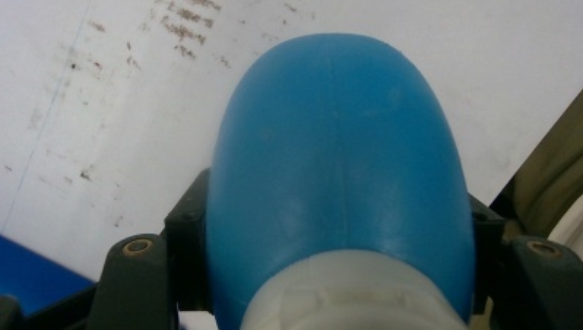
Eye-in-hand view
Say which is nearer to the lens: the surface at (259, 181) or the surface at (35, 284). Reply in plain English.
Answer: The surface at (259, 181), I think.
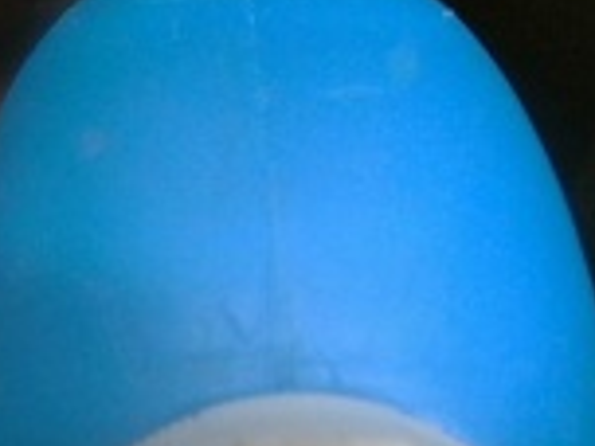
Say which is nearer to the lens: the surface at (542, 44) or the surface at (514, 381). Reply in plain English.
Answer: The surface at (514, 381), I think.
